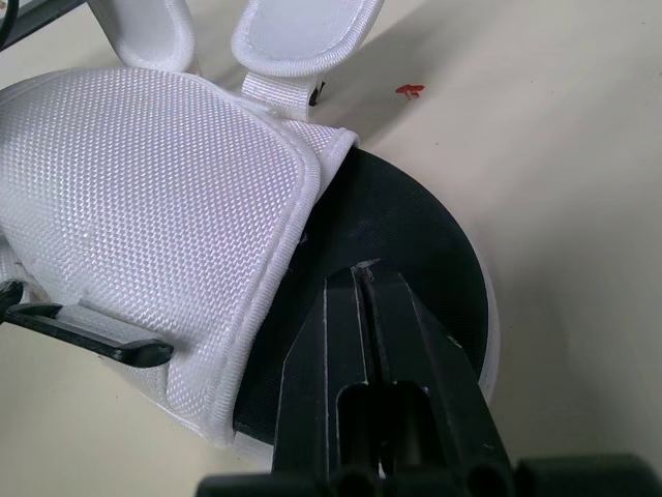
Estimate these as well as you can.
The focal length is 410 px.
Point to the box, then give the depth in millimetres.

Not in view

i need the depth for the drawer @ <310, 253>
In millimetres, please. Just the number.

Not in this picture

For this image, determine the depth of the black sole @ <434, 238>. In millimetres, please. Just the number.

119

